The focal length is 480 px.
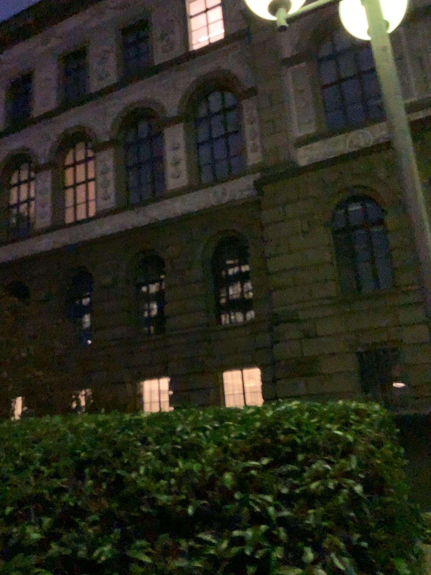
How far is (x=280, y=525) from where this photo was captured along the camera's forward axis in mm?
1537

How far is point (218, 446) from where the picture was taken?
2.01m

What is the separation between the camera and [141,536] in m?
1.65

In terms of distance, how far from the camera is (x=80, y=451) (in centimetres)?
218

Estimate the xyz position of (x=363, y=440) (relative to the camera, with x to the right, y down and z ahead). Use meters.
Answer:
(0.61, 0.65, 1.98)

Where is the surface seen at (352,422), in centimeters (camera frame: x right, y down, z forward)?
(62, 64, 218)

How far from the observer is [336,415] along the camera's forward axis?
2.29 m

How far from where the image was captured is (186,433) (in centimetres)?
221

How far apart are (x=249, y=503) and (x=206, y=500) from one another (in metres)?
0.24

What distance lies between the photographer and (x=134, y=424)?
245 centimetres

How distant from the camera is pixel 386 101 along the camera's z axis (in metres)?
2.84

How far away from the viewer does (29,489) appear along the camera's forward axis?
6.34 ft

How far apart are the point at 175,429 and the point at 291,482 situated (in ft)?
2.46

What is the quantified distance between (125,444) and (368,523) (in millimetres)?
1073

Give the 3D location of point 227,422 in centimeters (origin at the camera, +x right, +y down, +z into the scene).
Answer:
(6, 66, 227)
